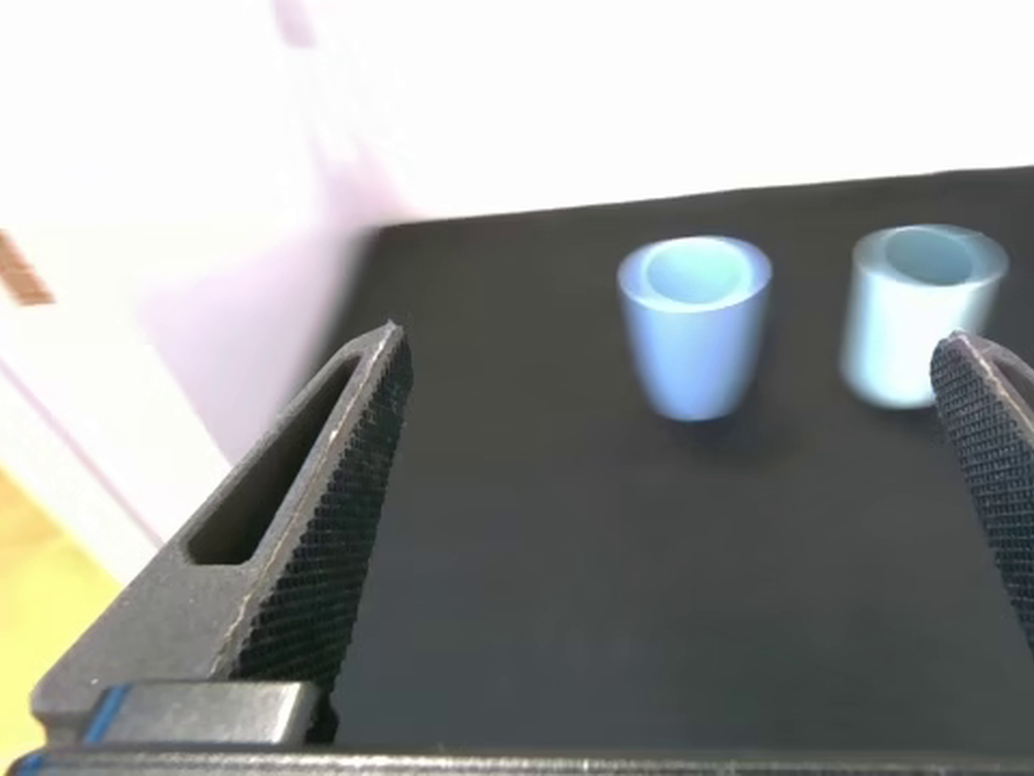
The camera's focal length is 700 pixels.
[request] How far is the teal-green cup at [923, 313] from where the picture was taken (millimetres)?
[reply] Looking through the camera, the teal-green cup at [923, 313] is about 396mm away.
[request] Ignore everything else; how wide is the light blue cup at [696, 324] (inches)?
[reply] A gripper closing on the light blue cup at [696, 324] needs an opening of about 3.2in.
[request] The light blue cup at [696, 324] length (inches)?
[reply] The estimate for the length of the light blue cup at [696, 324] is 4.7in.
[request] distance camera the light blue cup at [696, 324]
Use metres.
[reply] The camera is separated from the light blue cup at [696, 324] by 0.400m.
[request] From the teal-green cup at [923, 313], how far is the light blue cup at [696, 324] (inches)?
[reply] Straight-line distance, the teal-green cup at [923, 313] to the light blue cup at [696, 324]: 5.1in.
